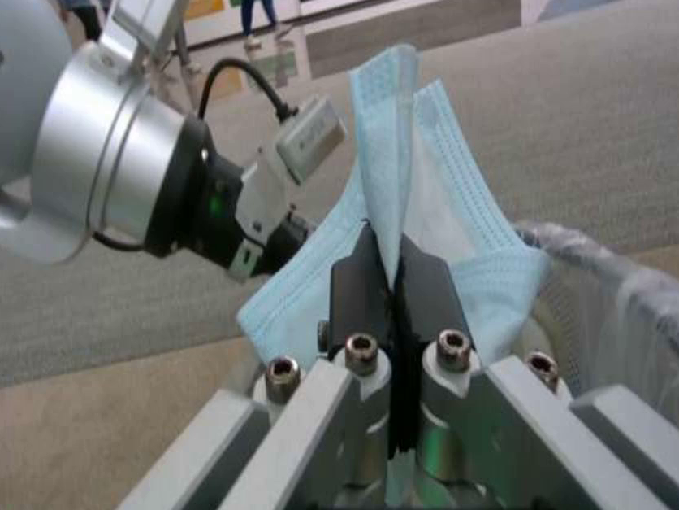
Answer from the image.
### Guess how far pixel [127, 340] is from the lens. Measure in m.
Maybe 0.865 meters.

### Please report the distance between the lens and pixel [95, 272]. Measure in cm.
Looks like 110.7 centimeters.

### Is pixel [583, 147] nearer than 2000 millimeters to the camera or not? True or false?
True

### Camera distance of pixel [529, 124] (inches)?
I'd estimate 50.4 inches.

